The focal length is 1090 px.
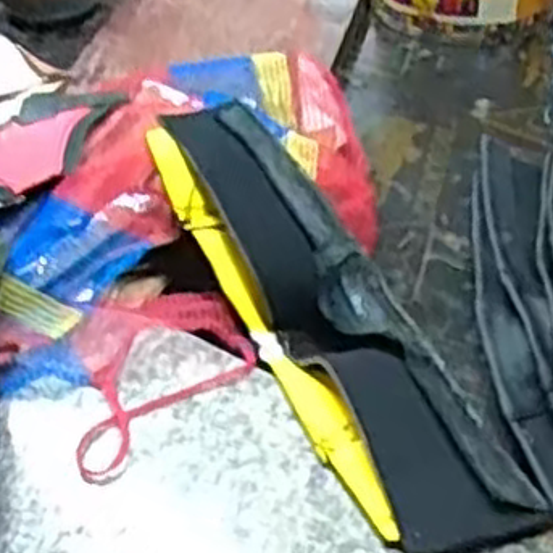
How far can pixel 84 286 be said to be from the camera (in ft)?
1.94

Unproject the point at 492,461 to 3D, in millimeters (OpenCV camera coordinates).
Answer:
(96, 83, 481)

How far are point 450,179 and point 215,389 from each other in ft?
0.83

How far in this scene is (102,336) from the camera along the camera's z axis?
21.99 inches

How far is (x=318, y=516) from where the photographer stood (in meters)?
0.47

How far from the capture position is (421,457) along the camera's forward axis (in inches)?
18.78

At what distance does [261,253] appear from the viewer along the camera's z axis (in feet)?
1.86

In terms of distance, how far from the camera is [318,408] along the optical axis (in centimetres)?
51.2

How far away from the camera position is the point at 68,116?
0.68m

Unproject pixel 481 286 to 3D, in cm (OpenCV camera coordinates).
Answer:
(11.2, 0.5, 59.4)

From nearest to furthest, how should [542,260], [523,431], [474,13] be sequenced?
1. [523,431]
2. [542,260]
3. [474,13]

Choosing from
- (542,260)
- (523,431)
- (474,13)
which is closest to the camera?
(523,431)

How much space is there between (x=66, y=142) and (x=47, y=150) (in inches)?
0.51

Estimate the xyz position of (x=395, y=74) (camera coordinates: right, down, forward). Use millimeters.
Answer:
(90, -150, 828)

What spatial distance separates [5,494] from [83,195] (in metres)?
0.21

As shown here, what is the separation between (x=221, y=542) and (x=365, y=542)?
0.06m

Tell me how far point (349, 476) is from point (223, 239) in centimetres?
15.2

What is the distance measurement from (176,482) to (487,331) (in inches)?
7.27

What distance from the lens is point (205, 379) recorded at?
0.54 meters

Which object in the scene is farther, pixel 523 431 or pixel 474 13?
pixel 474 13

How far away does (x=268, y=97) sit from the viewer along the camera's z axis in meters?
0.67
